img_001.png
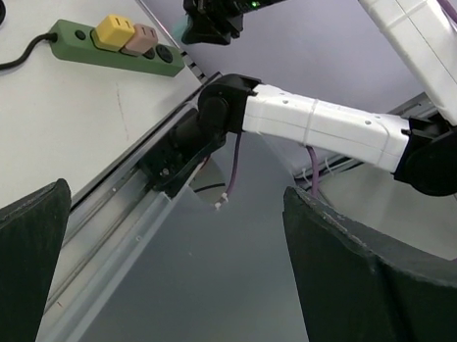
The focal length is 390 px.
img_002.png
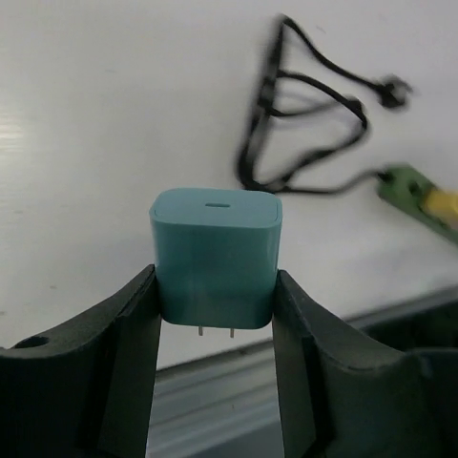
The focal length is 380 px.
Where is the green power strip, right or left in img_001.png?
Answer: left
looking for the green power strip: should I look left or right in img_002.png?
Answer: right
